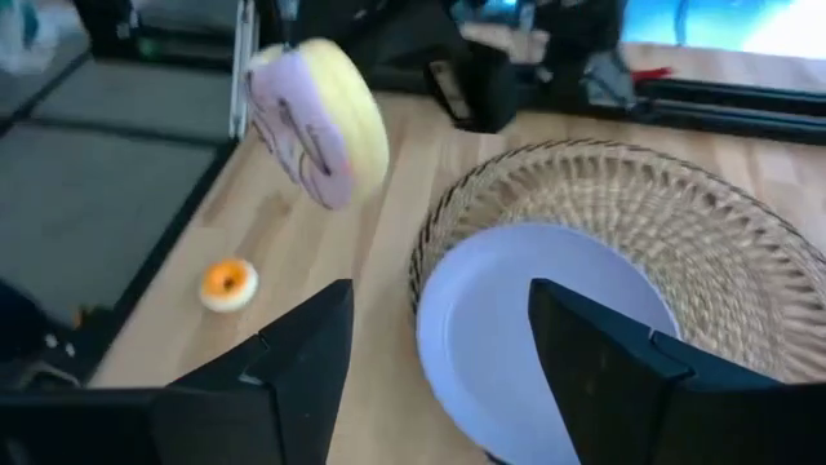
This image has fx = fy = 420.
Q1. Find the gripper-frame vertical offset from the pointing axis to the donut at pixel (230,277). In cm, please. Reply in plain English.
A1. It's 11.0 cm down in the gripper's frame.

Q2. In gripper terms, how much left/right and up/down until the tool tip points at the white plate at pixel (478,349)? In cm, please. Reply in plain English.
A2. Just 4.2 cm right and 14.7 cm down.

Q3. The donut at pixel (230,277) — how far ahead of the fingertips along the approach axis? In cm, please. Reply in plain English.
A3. 22.9 cm or so.

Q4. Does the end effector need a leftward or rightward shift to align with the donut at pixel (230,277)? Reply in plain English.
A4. For the donut at pixel (230,277), it's left.

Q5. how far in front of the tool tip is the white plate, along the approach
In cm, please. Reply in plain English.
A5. I'd say 17.9 cm.

